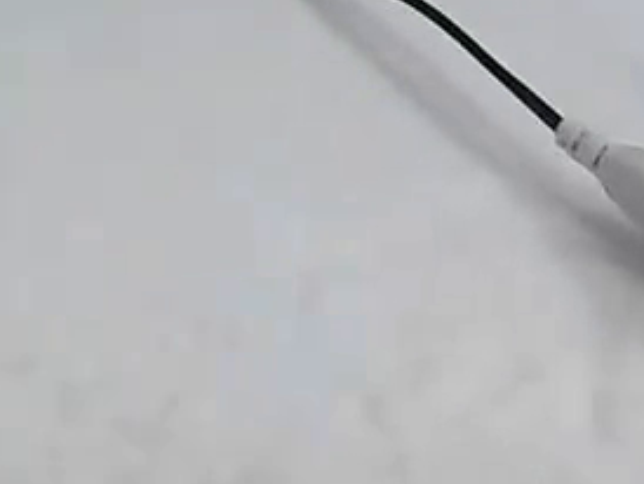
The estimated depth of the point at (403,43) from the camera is 32 centimetres.
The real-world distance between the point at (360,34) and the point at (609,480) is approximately 16 centimetres.
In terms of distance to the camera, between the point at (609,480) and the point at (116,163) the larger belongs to the point at (116,163).
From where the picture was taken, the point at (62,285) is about 26 centimetres away.
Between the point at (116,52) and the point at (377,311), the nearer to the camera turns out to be the point at (377,311).
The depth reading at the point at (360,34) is 32 centimetres.
